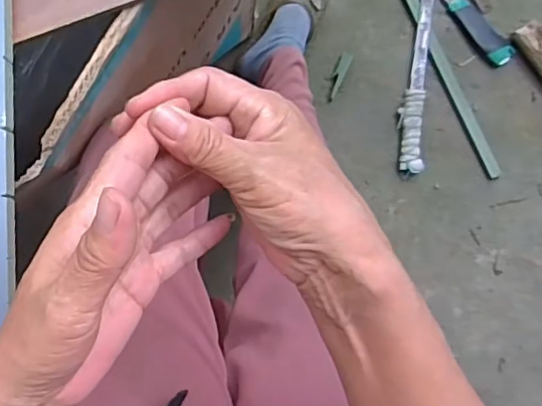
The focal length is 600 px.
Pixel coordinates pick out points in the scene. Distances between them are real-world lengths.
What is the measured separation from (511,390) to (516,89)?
48.6 cm

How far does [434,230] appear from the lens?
102.3 cm

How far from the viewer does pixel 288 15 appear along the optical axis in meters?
0.943

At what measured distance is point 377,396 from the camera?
295 mm

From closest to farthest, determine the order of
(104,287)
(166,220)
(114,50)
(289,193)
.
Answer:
1. (104,287)
2. (289,193)
3. (166,220)
4. (114,50)

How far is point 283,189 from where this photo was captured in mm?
261

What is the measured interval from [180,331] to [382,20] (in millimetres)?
759

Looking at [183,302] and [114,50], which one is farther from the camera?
[183,302]

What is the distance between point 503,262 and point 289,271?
32.62 inches

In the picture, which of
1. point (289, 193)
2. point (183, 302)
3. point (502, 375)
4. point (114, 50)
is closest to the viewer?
point (289, 193)

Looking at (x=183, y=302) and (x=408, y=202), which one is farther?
(x=408, y=202)

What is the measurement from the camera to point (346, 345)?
0.296 meters

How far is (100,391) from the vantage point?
39.0cm

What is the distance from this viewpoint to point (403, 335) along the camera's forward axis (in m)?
0.280

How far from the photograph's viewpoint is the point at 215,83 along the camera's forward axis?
27.9 cm

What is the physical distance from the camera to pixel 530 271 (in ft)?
3.400

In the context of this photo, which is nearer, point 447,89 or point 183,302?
point 183,302

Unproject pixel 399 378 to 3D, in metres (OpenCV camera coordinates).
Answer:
(0.057, 0.081, 0.286)

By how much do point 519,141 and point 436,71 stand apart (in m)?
0.185

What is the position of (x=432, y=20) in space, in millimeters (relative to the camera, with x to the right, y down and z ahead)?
(250, -293, 1059)

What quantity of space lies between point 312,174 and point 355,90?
802 millimetres

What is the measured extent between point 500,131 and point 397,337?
875 mm

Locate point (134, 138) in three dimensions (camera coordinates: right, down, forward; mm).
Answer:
(-61, -28, 257)
